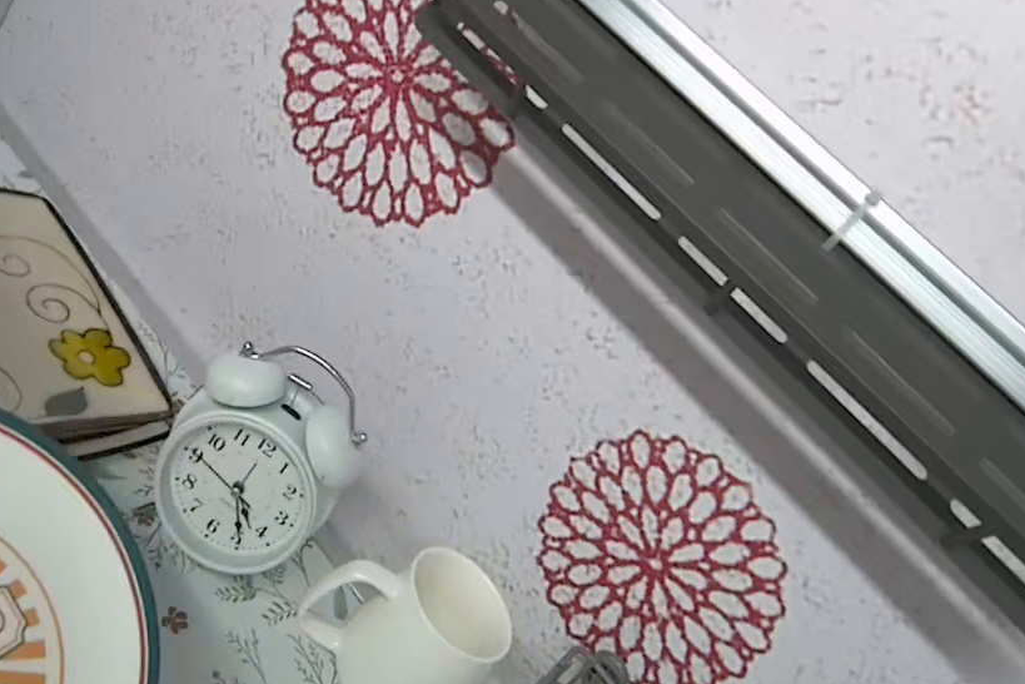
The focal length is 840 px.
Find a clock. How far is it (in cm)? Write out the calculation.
Position in the image: (257, 469)
Endpoints: (183, 408), (332, 509)
Apparent size = √((332 − 183)² + (509 − 408)²) = 180 px
Real size ≈ 10.8 cm
Depth = focal length × real size ÷ apparent size = 840 × 10.8 ÷ 180 = 50.4 cm
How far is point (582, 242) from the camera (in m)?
0.580
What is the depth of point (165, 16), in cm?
71.3
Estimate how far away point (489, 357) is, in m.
0.617
